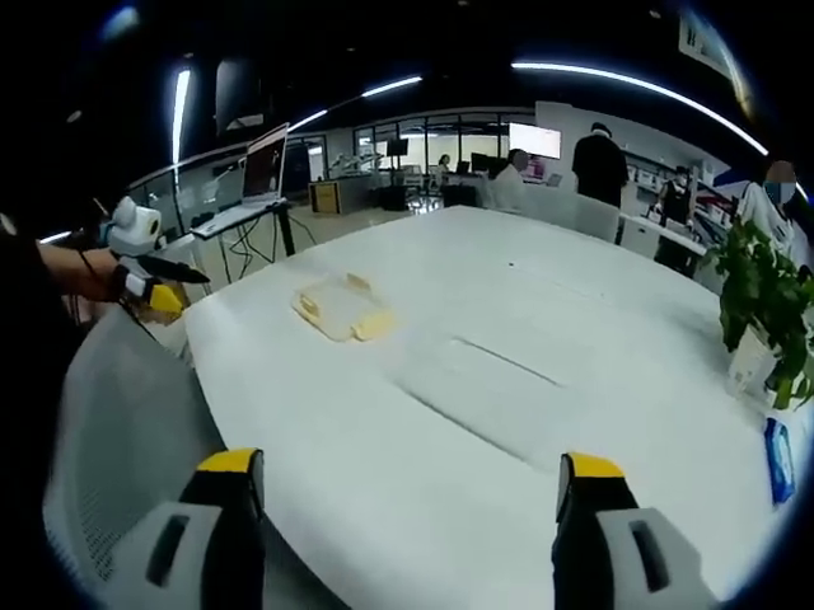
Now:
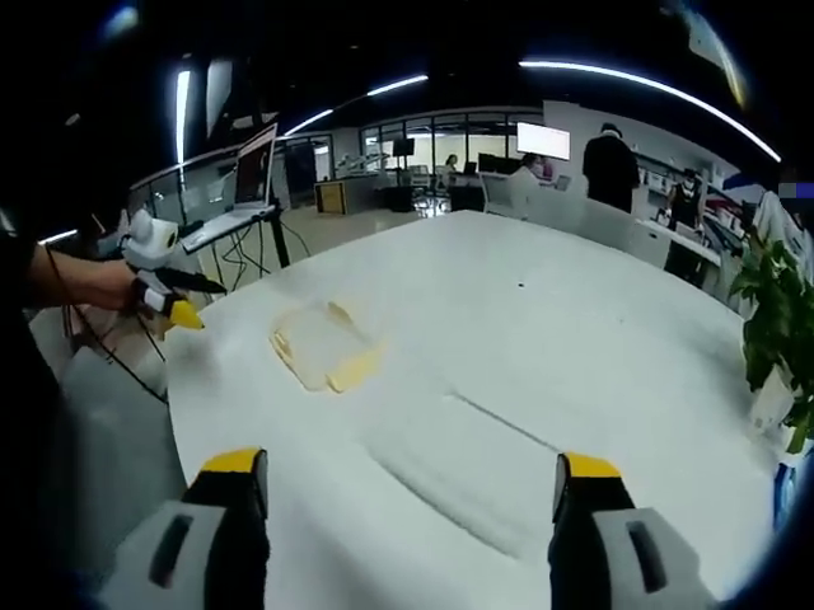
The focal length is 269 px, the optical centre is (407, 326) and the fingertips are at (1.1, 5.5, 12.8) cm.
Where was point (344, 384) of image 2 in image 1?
[367, 334]
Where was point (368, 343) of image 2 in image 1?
[381, 307]
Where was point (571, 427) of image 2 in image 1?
[565, 368]
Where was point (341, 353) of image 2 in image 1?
[363, 312]
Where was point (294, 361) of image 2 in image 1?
[320, 319]
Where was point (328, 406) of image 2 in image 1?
[353, 352]
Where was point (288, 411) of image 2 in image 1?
[317, 357]
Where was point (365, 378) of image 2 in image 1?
[383, 331]
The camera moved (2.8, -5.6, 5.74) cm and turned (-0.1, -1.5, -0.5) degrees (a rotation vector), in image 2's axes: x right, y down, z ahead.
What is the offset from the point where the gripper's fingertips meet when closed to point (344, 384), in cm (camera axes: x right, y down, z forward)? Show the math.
Match in image 1: (367, 334)
Lens distortion: small
With the camera's turn undone = (367, 334) rotated by (0.1, 1.5, 0.5) degrees = (374, 333)
Parallax in y = 333 - 384 = -51 px
Pixels from centre = 333 - 326 = 7 px
Depth = (focal length * move down - pixels from centre * move ahead) / parallax = (269 * (-5.6) - 7 * 5.74) / (-51) = (-1506.4 - 40.18) / (-51) = -1546.58 / (-51) = 30.3 cm
Right of the camera ~ -7.4 cm
Down from the camera ~ 6.7 cm
From the fingertips = (right, down, depth) - fingertips = (-7.4, 6.7, 30.3) - (1.1, 5.5, 12.8) = (-8.5, 1.2, 17.5) cm
Between the fingers? no
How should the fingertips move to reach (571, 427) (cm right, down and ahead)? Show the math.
Match in image 1: (565, 368)
Lens distortion: too large to triangulate
Depth ~ 22.8 cm
Right of the camera ~ 17.0 cm
Down from the camera ~ 10.5 cm
From the fingertips = (right, down, depth) - fingertips = (17.0, 10.5, 22.8) - (1.1, 5.5, 12.8) = (15.9, 5.0, 10.0) cm
Between the fingers? no
